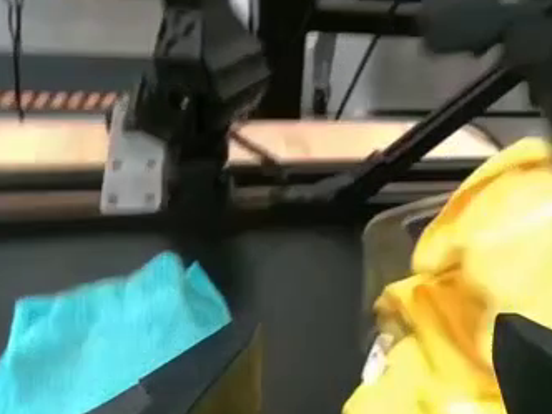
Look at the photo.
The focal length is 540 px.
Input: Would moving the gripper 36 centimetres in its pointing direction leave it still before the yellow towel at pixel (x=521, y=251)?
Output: no
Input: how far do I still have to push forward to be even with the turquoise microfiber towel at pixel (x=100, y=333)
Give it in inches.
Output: 7.9
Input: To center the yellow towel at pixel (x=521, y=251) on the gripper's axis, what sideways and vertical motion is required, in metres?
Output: 0.082 to the right and 0.033 down
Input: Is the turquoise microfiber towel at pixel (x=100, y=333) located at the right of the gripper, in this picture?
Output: no
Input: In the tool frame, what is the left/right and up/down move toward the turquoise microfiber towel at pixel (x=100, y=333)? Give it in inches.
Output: 6.1 to the left and 4.1 down
